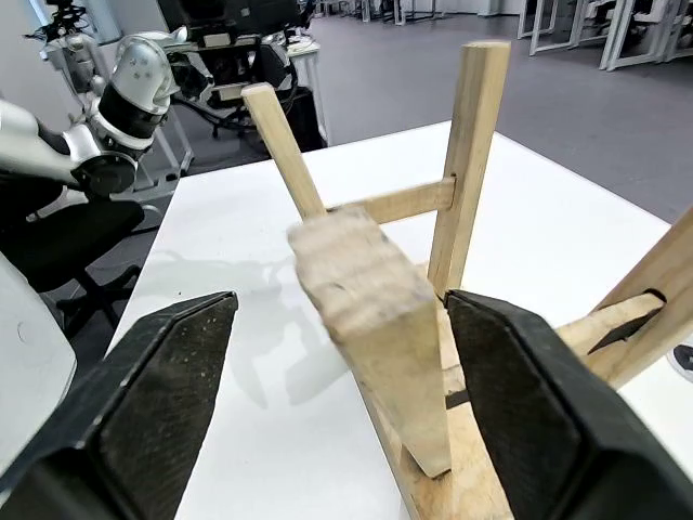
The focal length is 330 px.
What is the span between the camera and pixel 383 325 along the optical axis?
7.2 cm

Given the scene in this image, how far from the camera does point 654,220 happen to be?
411 mm

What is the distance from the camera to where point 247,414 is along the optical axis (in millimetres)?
293

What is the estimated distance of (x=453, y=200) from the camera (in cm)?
26.5

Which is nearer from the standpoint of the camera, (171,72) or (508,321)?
(508,321)

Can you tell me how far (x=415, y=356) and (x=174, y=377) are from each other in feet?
0.190

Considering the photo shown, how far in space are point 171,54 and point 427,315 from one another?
0.413 meters

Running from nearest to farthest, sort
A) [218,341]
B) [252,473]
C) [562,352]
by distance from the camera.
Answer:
[562,352] < [218,341] < [252,473]

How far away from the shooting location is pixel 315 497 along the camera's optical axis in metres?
0.236

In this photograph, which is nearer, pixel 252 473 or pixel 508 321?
pixel 508 321

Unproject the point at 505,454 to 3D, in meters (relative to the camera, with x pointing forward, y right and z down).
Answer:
(0.069, 0.034, 0.036)

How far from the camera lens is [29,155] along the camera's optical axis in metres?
0.330

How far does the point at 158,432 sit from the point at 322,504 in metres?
0.214

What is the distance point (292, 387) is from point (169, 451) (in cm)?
25.0

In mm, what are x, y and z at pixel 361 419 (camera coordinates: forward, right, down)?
(273, 16, 115)

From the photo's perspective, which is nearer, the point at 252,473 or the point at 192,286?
the point at 252,473

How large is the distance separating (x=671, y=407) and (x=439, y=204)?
0.777 ft

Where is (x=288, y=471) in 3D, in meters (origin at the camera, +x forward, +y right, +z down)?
(0.252, -0.041, 0.145)

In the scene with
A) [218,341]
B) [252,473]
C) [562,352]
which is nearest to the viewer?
[562,352]

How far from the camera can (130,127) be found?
377 mm

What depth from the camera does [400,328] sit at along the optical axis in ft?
0.247

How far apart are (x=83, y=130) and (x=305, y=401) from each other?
1.277ft

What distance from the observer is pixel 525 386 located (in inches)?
2.37
